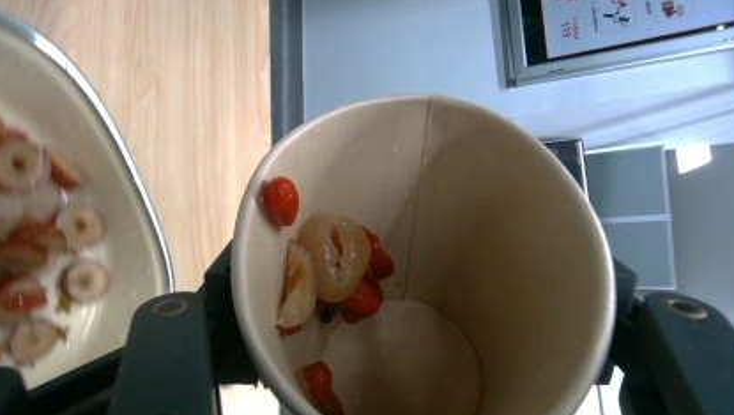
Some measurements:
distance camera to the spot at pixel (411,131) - 11 centimetres.
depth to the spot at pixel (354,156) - 11 centimetres.
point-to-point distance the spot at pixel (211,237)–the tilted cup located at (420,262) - 28 centimetres.
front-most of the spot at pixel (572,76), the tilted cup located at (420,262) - The tilted cup located at (420,262).
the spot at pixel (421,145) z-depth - 11 centimetres.
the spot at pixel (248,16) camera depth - 46 centimetres.
